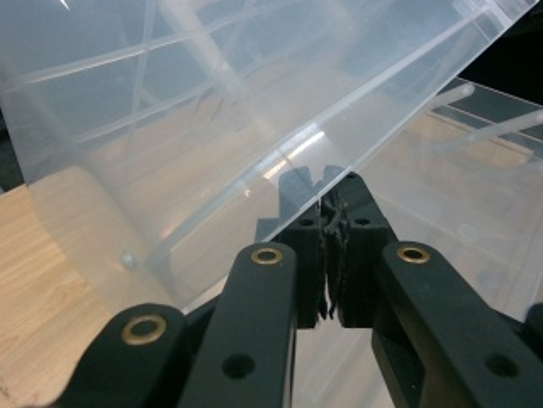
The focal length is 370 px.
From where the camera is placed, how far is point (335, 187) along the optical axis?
100 mm

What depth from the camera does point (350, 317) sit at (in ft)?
0.284

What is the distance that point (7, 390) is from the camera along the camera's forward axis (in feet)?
0.955

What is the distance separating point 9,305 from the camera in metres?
0.342

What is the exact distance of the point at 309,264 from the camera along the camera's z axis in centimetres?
8.5

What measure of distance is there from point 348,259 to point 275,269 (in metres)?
0.022

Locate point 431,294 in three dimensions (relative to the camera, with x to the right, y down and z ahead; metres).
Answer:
(0.028, 0.016, 0.062)

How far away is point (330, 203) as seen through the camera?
97mm

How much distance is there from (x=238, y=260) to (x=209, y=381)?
1.09 inches

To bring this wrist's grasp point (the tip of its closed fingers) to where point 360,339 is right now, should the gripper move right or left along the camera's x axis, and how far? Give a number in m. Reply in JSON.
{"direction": "right", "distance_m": 0.063}

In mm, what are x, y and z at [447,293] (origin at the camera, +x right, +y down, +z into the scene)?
(30, 15, 62)

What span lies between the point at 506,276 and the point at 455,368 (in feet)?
1.205

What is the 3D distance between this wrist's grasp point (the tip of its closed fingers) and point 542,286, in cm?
36.9

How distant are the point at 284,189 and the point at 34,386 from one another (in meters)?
0.309

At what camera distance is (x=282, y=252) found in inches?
2.98

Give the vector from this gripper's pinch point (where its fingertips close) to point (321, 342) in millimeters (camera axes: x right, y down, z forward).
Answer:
(28, 113, 205)

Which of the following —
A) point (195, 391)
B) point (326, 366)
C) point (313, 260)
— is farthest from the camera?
point (326, 366)

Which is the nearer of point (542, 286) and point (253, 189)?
point (253, 189)

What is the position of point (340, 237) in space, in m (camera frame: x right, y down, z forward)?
(0.017, 0.008, 0.089)

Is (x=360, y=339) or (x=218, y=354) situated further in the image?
(x=360, y=339)

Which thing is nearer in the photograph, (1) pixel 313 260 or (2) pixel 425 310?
(2) pixel 425 310

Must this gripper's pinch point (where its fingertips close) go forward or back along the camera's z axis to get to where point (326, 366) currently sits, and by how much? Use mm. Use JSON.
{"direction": "forward", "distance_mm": 191}

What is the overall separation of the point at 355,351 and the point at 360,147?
26.0cm

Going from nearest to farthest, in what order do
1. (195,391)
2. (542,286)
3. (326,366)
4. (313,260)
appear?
(195,391) → (313,260) → (326,366) → (542,286)

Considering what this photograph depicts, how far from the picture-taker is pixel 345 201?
0.093 meters

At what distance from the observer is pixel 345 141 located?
0.100 metres
